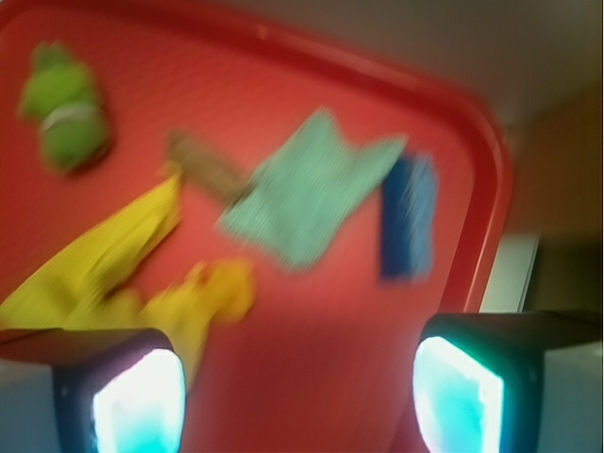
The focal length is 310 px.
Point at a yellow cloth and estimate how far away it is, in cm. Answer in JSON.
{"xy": [66, 294], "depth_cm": 18.0}
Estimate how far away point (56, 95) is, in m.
0.174
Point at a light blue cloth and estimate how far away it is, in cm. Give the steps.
Location: (319, 176)
Endpoints: (276, 153), (351, 212)
Apparent span = √((351 − 276)² + (212 − 153)²) = 95 px
True span ≈ 6.3 cm
Depth = focal length × true span ÷ apparent span = 310 × 6.3 ÷ 95 = 20.6 cm
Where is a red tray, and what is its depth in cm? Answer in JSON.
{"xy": [311, 375], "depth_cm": 19.8}
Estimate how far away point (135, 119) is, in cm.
20.4
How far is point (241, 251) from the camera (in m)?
0.201
